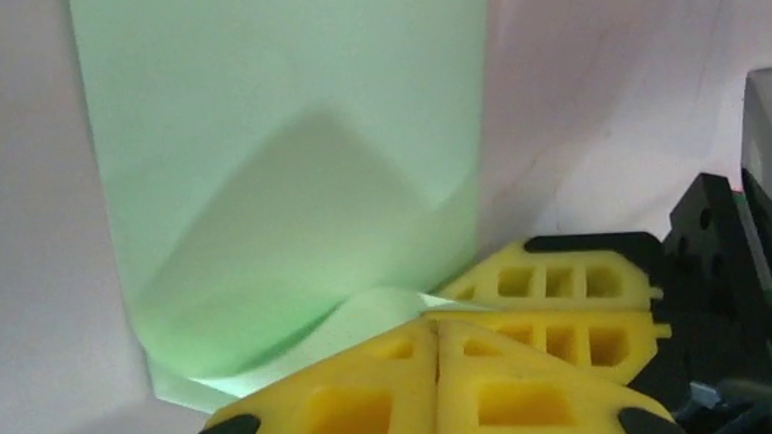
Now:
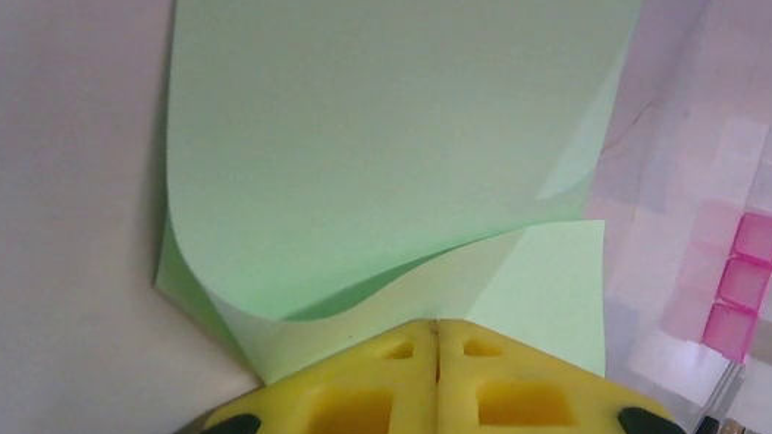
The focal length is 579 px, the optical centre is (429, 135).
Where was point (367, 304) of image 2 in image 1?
[292, 351]
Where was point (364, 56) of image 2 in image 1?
[252, 226]
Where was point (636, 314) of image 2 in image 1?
hidden
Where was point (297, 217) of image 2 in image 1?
[230, 318]
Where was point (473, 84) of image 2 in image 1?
[341, 209]
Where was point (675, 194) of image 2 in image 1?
[616, 195]
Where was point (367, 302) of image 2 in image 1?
[292, 350]
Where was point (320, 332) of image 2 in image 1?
[262, 372]
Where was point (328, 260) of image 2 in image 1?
[258, 334]
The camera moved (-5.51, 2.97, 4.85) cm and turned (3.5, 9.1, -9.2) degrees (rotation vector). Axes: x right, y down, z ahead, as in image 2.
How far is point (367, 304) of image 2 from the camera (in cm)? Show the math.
Same point in image 1: (292, 351)
Lens distortion: small
Corrected for the turn = (292, 351) rotated by (-3.5, -9.1, 9.2) degrees = (146, 371)
Disparity in x = 146 - 367 = -221 px
Pixels from centre = 146 - 429 = -283 px
Depth = (focal length * move right - pixels from centre * move ahead) / disparity = (579 * (-5.51) - (-283) * 4.85) / (-221) = (-3190.29 - (-1372.55)) / (-221) = -1817.74 / (-221) = 8.2 cm
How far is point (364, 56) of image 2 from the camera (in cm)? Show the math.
Same point in image 1: (252, 226)
Lens distortion: small
Corrected for the turn = (252, 226) rotated by (-3.5, -9.1, 9.2) degrees = (127, 230)
Disparity in x = 127 - 364 = -237 px
Pixels from centre = 127 - 429 = -302 px
Depth = (focal length * move right - pixels from centre * move ahead) / disparity = (579 * (-5.51) - (-302) * 4.85) / (-237) = (-3190.29 - (-1464.7)) / (-237) = -1725.59 / (-237) = 7.3 cm
